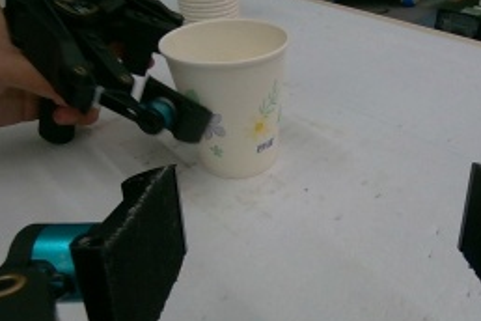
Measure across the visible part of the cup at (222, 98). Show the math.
Actual size ~ 9.9 cm
Endpoints: (222, 19), (222, 176)
Size in pixels = 176 - 19 = 157 px
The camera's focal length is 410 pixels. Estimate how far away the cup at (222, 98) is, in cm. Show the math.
Depth = focal length * actual size / size in pixels = 410 * 9.9 / 157 = 25.9 cm
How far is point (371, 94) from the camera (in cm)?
35.1
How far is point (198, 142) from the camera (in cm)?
25.1
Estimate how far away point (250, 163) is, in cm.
25.9
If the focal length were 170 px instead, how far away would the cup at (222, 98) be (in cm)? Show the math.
Depth = focal length * actual size / size in pixels = 170 * 9.9 / 157 = 10.7 cm
